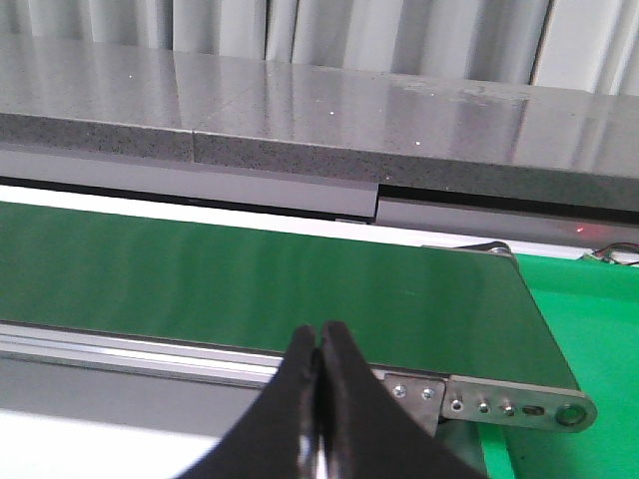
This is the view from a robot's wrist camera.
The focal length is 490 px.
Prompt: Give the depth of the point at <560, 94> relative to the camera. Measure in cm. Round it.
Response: 98

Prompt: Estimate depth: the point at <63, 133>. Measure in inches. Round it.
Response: 24

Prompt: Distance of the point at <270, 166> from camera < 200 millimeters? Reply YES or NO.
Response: NO

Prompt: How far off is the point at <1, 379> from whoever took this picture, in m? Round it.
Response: 0.35

